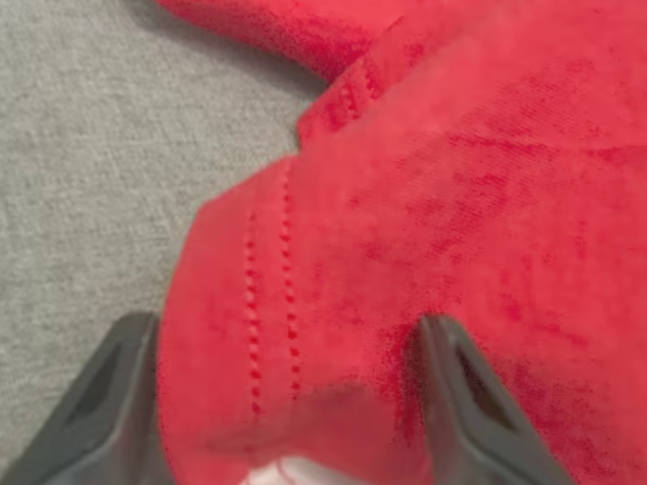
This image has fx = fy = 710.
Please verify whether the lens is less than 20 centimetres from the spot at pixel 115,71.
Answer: Yes
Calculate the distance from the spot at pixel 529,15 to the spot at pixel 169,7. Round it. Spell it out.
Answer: Eight centimetres
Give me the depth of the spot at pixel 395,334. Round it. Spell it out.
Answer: Ten centimetres
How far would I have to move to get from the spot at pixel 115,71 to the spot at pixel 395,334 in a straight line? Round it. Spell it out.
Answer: Eight centimetres
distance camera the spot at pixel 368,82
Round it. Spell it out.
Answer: Fifteen centimetres
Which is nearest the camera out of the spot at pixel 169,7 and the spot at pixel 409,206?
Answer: The spot at pixel 409,206
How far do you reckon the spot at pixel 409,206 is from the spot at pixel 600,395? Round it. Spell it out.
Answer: Four centimetres
